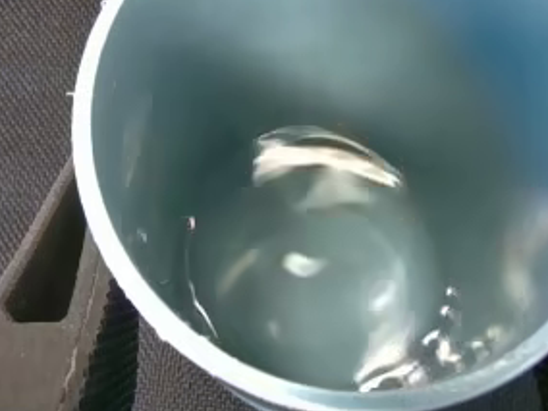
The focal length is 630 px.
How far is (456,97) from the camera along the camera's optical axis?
0.119m

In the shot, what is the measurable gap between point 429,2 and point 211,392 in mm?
115

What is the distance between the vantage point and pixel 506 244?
11.4 cm

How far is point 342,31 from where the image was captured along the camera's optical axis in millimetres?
120

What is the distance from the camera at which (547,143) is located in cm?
9.9

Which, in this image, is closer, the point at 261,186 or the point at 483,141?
the point at 483,141

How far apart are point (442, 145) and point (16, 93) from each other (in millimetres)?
128

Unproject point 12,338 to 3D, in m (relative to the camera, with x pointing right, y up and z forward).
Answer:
(-0.034, -0.017, 0.082)

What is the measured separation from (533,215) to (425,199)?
1.59 inches

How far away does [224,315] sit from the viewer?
0.151 meters

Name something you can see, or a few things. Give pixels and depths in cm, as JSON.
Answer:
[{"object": "teal cup", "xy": [356, 147], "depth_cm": 15.1}]

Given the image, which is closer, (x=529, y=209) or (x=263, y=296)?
(x=529, y=209)

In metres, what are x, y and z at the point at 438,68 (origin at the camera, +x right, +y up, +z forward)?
(0.031, 0.026, 0.118)

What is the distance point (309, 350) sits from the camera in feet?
0.490

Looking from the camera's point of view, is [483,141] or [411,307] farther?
[411,307]

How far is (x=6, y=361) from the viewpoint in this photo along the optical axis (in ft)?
0.261

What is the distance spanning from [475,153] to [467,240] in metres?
0.019

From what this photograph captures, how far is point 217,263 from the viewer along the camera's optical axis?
0.153 m
